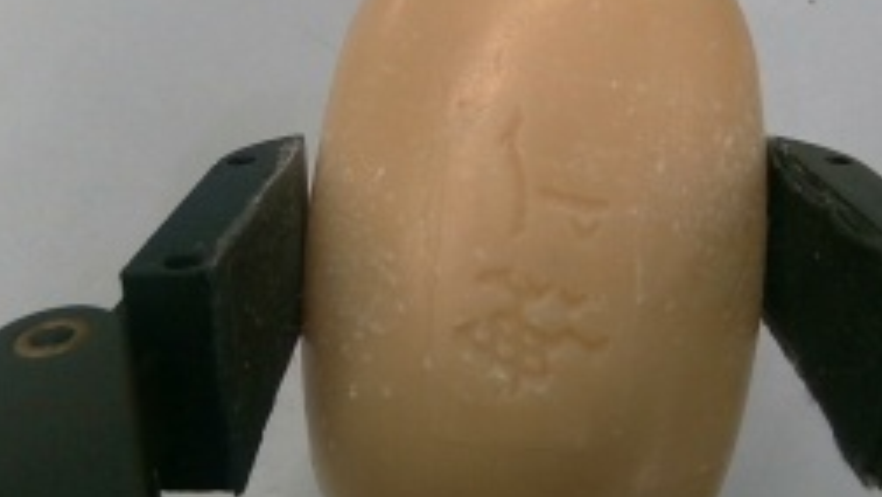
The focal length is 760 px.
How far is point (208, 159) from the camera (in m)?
0.164
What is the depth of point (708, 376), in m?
0.084
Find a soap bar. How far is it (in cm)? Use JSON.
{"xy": [530, 288], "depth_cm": 7.8}
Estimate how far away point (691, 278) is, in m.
0.082
